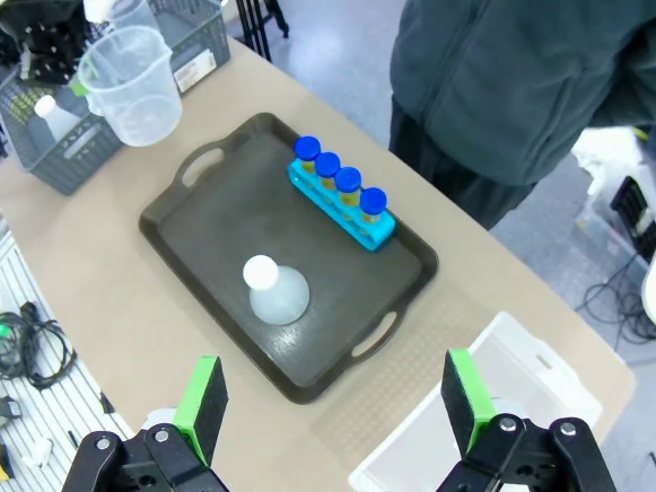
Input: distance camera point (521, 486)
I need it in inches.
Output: 18.2 in.
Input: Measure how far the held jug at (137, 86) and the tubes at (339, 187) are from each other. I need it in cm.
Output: 27.2 cm.
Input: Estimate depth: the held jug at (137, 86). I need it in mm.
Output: 340 mm.
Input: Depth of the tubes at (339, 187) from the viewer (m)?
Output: 0.513 m.
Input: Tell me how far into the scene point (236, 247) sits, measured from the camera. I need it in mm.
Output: 606 mm.
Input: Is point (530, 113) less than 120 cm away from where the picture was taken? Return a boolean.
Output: True
